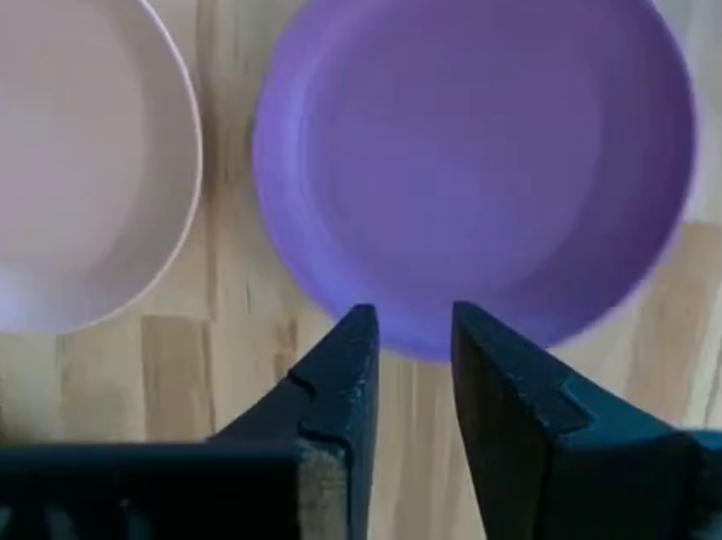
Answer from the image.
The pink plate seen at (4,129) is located 0.27 m from the end effector's fingertips.
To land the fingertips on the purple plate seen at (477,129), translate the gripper 0.04 m right, 0.01 m up and 0.17 m forward.
